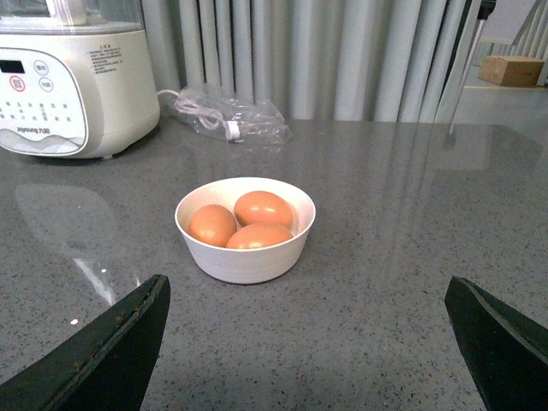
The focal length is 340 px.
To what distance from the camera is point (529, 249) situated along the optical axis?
32.6 centimetres

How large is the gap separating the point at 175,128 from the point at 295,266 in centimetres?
46.5

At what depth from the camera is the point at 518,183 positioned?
452 mm

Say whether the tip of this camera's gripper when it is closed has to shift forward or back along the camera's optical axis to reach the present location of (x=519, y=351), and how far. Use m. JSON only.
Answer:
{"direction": "back", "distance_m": 0.026}

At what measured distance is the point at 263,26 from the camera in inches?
23.81

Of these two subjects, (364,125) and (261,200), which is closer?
(261,200)

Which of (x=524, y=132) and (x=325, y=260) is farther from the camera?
(x=524, y=132)

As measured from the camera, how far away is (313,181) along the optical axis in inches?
17.86

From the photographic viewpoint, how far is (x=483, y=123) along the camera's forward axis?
69.3cm

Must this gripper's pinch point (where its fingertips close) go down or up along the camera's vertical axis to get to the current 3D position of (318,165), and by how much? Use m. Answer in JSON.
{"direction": "up", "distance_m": 0.087}

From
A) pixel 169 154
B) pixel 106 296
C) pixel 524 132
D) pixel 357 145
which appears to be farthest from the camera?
pixel 524 132

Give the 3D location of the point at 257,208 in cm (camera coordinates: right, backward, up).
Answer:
(-1.6, -31.5, 0.1)

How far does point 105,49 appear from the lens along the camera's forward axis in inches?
16.86

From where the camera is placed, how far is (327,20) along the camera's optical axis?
629 millimetres

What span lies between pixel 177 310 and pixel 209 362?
0.05m

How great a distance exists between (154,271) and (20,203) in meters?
0.23

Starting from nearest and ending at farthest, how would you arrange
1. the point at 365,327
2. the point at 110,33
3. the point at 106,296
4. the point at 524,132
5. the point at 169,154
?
the point at 365,327 < the point at 106,296 < the point at 110,33 < the point at 169,154 < the point at 524,132

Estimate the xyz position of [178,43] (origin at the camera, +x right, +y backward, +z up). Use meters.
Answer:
(-0.185, -0.651, 0.320)

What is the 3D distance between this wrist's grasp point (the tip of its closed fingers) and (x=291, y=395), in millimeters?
133

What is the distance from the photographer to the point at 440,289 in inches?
10.90

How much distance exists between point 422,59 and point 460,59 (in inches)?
2.84

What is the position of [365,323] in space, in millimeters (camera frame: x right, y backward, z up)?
(66, -246, -82)

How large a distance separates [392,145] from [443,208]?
212 mm

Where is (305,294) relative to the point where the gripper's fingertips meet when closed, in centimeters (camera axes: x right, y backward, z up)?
(1.6, -17.1, -4.5)

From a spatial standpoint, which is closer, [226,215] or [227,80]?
[226,215]

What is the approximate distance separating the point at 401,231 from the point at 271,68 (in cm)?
44.5

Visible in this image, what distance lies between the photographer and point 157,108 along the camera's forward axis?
571 millimetres
